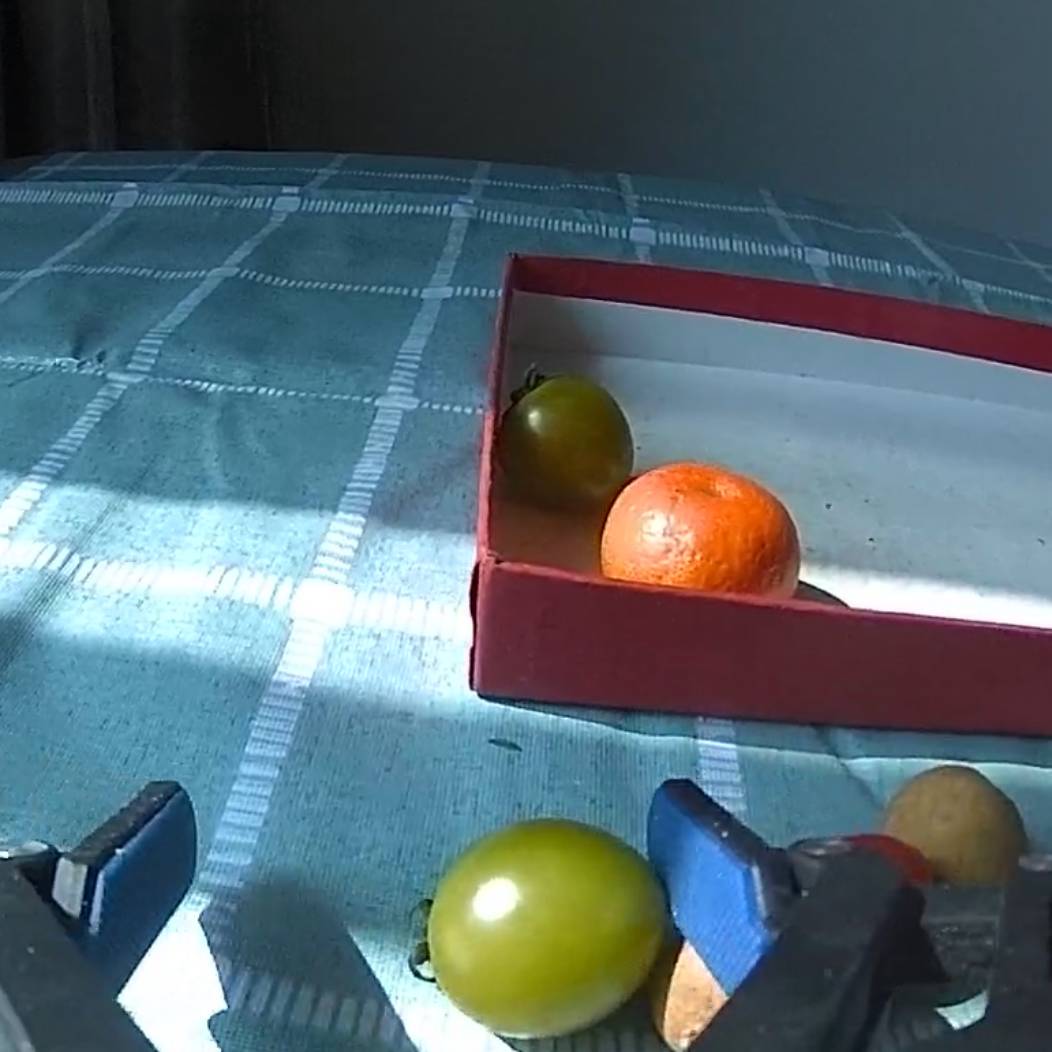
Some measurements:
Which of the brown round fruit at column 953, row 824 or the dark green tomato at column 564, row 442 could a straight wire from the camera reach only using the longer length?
The dark green tomato
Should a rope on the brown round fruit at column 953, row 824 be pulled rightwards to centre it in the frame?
No
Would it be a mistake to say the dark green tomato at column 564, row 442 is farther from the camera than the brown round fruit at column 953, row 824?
No
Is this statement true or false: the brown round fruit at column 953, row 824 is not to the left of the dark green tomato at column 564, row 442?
True
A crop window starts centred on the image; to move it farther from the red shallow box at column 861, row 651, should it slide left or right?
Left
